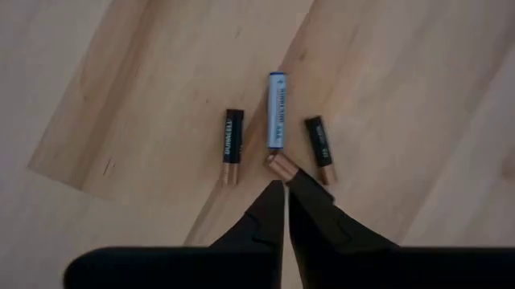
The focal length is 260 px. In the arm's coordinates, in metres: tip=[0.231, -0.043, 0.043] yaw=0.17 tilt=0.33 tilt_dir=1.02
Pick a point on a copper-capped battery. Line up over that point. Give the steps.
Copper-capped battery: pixel (281, 167)
Where the gripper would land: (258, 170)
Error right in the picture ≈ 0.012 m
Error up in the picture ≈ 0.003 m
Picture right, in the arm's axes = (cos(yaw), sin(yaw)) = (cos(0.17), sin(0.17)) = (0.986, 0.169)
Picture up, in the arm's axes = (-sin(yaw), cos(yaw)) = (-0.169, 0.986)
Move = error right × picture right + error up × picture up = 0.012 × (0.986, 0.169) + 0.003 × (-0.169, 0.986) = (0.011, 0.005) m
New position = tip + move = (0.231, -0.043) + (0.011, 0.005) = (0.242, -0.038) m
Length of the move = √(0.011² + 0.005²) = 0.012 m
Lined up before the move (within 0.02 m)? 0.012 < 0.02, so yes
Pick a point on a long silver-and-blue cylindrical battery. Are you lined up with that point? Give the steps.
Long silver-and-blue cylindrical battery: pixel (276, 110)
Where the gripper would land: (258, 170)
Error right in the picture ≈ 0.008 m
Error up in the picture ≈ 0.035 m
Picture right, in the arm's axes = (cos(yaw), sin(yaw)) = (cos(0.17), sin(0.17)) = (0.986, 0.169)
Picture up, in the arm's axes = (-sin(yaw), cos(yaw)) = (-0.169, 0.986)
Move = error right × picture right + error up × picture up = 0.008 × (0.986, 0.169) + 0.035 × (-0.169, 0.986) = (0.002, 0.036) m
New position = tip + move = (0.231, -0.043) + (0.002, 0.036) = (0.233, -0.007) m
Length of the move = √(0.002² + 0.036²) = 0.036 m
Lined up (within 0.02 m)? 0.036 ≥ 0.02, so no
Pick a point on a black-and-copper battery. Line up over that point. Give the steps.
Black-and-copper battery: pixel (233, 148)
Where the gripper would land: (258, 170)
Error right in the picture ≈ -0.015 m
Error up in the picture ≈ 0.015 m
Picture right, in the arm's axes = (cos(yaw), sin(yaw)) = (cos(0.17), sin(0.17)) = (0.986, 0.169)
Picture up, in the arm's axes = (-sin(yaw), cos(yaw)) = (-0.169, 0.986)
Move = error right × picture right + error up × picture up = -0.015 × (0.986, 0.169) + 0.015 × (-0.169, 0.986) = (-0.017, 0.012) m
New position = tip + move = (0.231, -0.043) + (-0.017, 0.012) = (0.214, -0.031) m
Length of the move = √((-0.017)² + 0.012²) = 0.021 m
Lined up before the move (within 0.02 m)? 0.021 ≥ 0.02, so no
